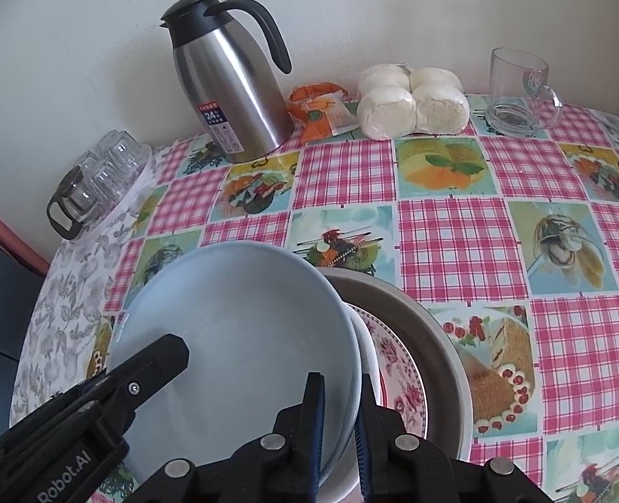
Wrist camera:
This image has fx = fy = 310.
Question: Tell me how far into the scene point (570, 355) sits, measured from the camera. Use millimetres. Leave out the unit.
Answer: 189

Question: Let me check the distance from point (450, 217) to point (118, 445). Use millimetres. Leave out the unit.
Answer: 328

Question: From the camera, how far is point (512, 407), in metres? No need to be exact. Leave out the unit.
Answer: 0.19

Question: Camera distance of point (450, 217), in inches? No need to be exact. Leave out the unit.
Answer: 12

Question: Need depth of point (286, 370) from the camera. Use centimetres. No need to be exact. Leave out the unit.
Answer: 13

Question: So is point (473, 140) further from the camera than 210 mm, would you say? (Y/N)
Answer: Y

